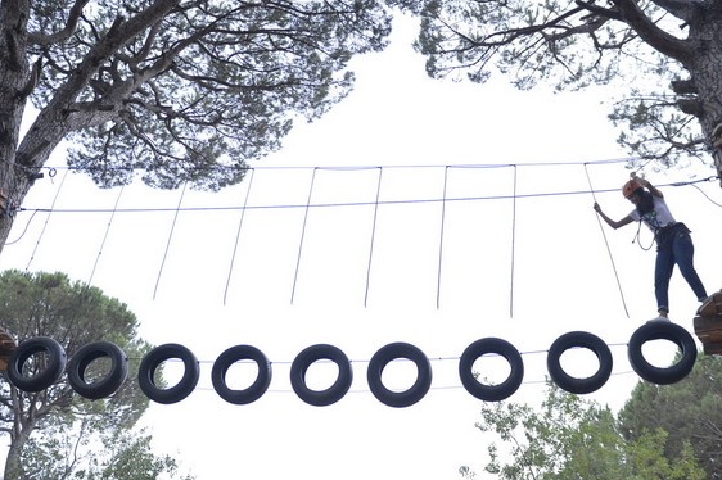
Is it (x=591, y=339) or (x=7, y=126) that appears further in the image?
(x=7, y=126)

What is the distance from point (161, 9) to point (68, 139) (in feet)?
12.4

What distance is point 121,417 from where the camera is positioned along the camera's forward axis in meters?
13.4

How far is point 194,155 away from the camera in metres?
9.31

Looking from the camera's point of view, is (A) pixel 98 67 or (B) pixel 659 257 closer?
(B) pixel 659 257

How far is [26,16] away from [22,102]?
2.64 feet

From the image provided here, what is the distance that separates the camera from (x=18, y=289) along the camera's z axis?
481 inches

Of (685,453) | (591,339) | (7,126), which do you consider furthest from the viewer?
(685,453)

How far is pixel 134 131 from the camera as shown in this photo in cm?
850

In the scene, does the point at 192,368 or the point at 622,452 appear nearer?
the point at 192,368

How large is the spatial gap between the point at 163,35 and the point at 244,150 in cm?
177

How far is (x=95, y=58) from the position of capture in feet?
21.8

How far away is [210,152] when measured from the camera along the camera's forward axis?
9.43 metres

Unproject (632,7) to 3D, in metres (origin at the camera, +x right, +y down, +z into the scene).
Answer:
(2.18, -1.87, 5.63)

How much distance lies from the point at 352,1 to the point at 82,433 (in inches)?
334

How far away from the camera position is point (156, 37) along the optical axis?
334 inches

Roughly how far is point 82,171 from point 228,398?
5798 mm

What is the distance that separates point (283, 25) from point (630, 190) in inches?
206

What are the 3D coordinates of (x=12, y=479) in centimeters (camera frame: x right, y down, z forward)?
(-547, 376, 1093)

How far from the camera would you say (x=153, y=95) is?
28.8 ft

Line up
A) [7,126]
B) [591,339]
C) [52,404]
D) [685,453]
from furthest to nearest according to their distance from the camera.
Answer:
[52,404] > [685,453] > [7,126] > [591,339]

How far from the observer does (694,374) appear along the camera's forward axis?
10.8 meters

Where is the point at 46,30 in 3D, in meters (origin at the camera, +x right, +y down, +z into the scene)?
(-3.89, -2.60, 8.79)
